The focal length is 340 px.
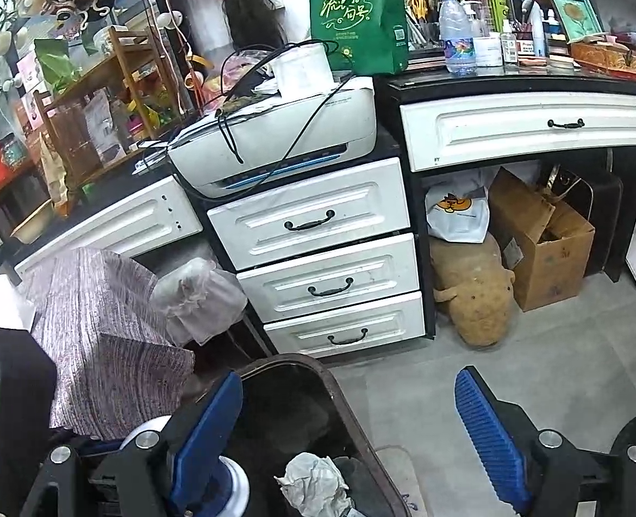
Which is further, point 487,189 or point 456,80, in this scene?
point 487,189

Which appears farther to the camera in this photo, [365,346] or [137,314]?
[365,346]

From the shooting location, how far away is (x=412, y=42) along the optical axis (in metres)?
0.72

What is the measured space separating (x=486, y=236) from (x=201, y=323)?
33.20 inches

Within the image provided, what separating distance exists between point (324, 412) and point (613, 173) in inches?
44.20

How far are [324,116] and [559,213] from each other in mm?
799

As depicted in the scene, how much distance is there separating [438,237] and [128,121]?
3.298 ft

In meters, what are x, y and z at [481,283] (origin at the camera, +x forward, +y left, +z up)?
(0.816, -0.434, -0.061)

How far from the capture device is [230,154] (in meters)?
0.60

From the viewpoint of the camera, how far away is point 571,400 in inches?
25.26

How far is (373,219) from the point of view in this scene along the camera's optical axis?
2.387 ft

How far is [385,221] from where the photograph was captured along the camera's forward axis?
72.9cm

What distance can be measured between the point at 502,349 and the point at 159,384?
35.14 inches

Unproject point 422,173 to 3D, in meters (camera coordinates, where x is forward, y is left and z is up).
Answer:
(0.677, -0.219, 0.186)

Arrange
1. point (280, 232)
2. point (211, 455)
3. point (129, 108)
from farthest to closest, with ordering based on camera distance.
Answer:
1. point (129, 108)
2. point (280, 232)
3. point (211, 455)

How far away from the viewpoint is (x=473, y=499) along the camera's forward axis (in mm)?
553

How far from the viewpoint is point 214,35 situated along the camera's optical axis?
81.4cm

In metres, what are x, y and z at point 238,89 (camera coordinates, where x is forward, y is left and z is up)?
(0.640, 0.176, 0.361)

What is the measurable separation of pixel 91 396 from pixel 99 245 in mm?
636

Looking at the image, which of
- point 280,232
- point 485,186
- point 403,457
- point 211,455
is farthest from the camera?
point 485,186

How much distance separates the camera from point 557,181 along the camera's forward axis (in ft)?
2.92

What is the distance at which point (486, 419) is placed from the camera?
0.08 meters

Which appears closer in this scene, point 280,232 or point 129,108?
point 280,232
